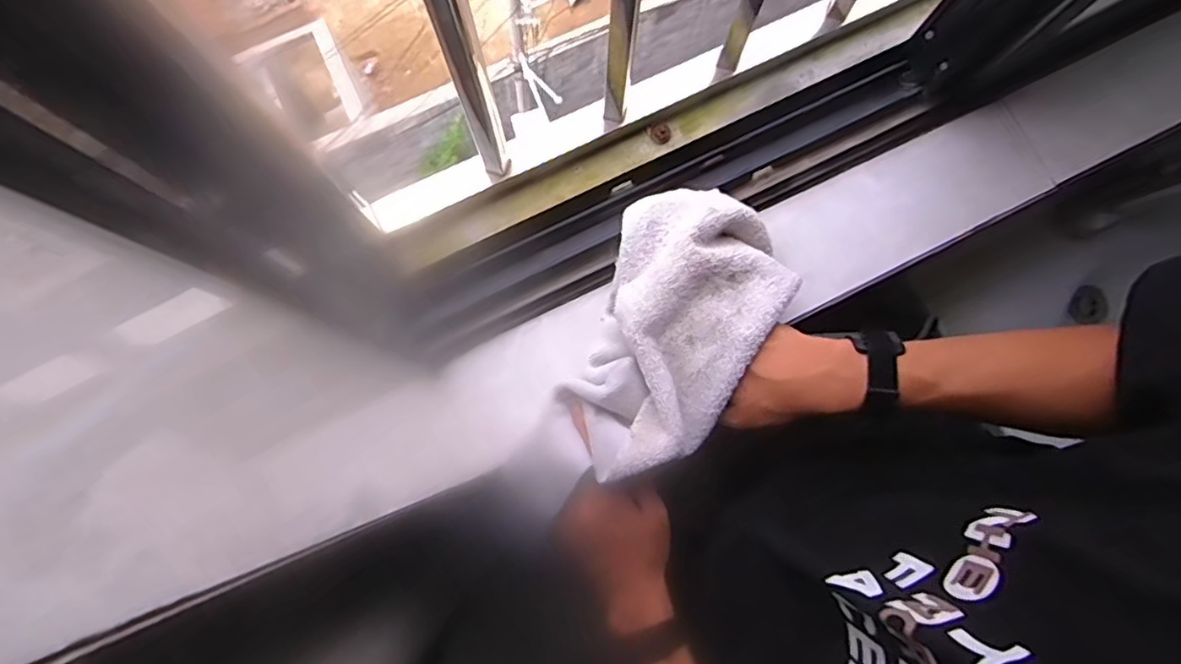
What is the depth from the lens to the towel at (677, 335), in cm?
50.4
